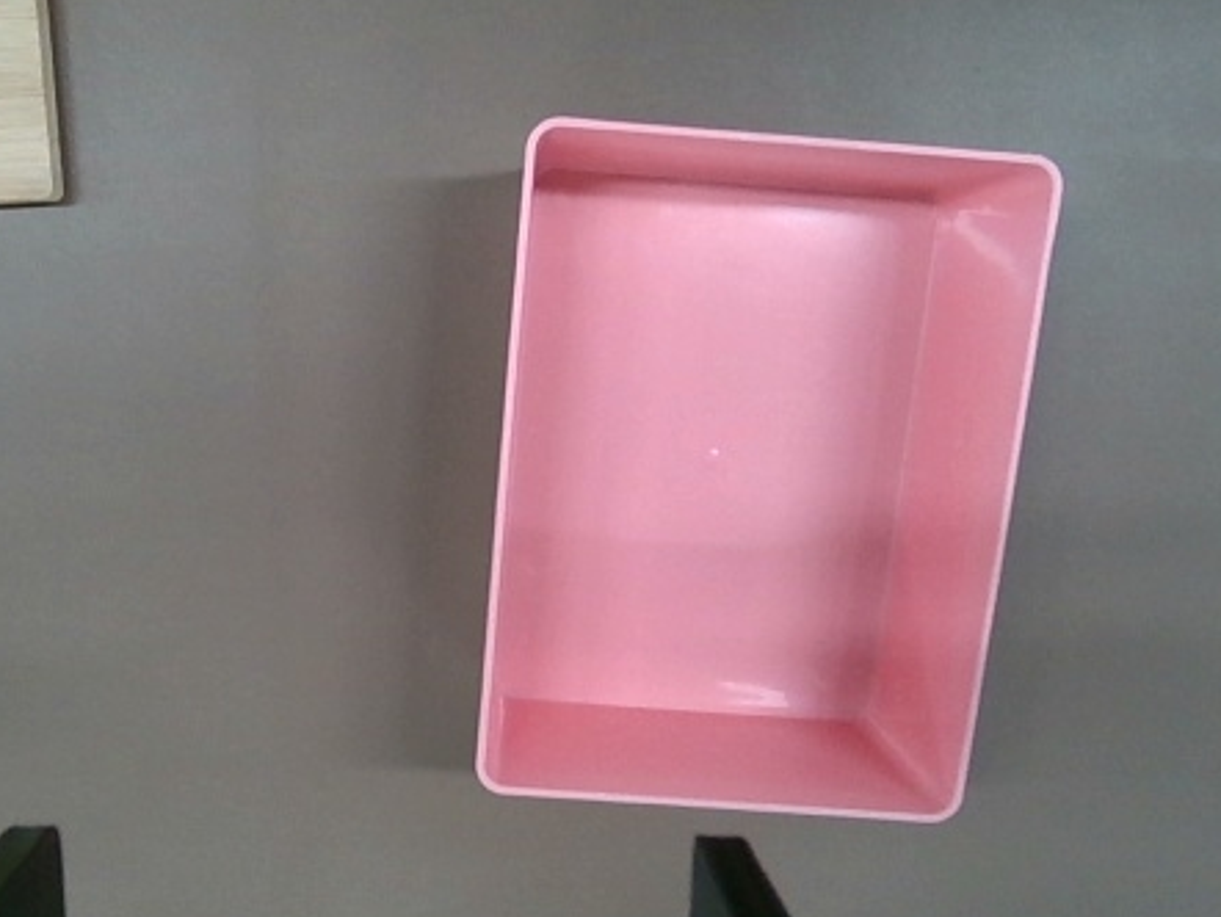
<question>Determine whether the bin is wider than 50 cm.</question>
<answer>No.</answer>
